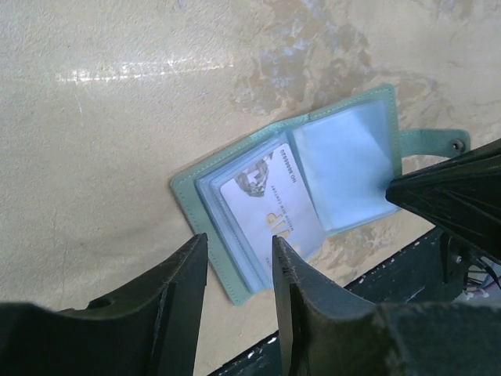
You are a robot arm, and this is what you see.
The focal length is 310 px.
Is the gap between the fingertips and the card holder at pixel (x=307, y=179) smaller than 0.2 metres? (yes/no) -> Yes
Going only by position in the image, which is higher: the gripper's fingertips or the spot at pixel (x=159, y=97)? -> The spot at pixel (x=159, y=97)
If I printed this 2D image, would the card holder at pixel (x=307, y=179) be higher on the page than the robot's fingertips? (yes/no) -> Yes
